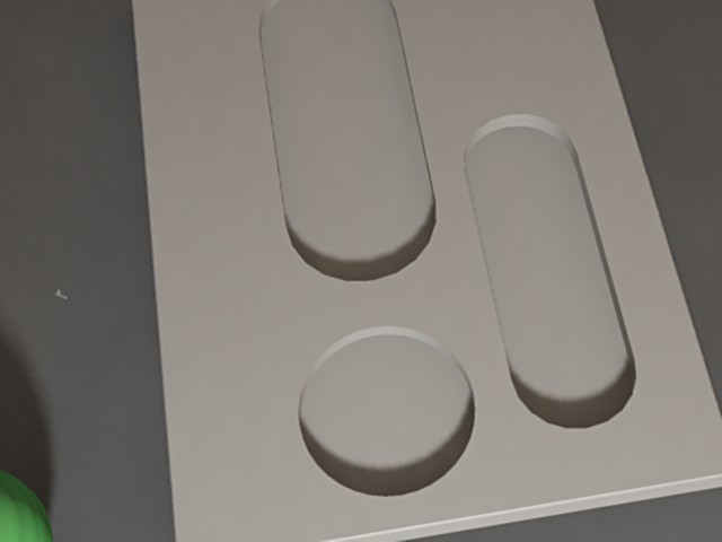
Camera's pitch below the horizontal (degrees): 65°
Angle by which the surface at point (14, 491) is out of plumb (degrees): 25°
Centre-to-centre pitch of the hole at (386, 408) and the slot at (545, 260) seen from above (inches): 2.4 inches
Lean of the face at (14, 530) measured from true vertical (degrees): 38°
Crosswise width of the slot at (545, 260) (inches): 1.3 inches
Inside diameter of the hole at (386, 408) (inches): 1.8 inches
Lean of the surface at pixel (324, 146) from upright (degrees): 90°
